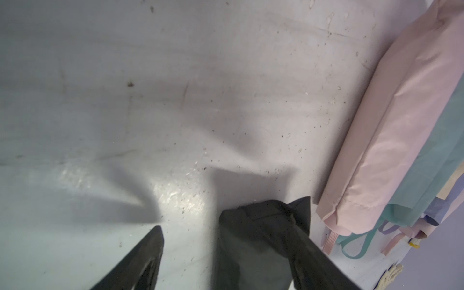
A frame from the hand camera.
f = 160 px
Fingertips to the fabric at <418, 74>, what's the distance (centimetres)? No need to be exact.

Roughly 16 centimetres

